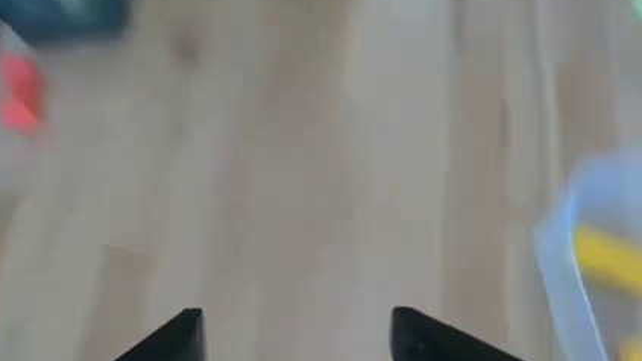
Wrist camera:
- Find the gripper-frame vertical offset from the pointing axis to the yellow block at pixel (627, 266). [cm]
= 9 down
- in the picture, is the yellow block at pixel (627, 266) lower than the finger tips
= no
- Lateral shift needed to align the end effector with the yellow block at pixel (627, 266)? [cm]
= 28 right
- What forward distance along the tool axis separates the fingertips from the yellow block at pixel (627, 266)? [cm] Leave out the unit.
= 25
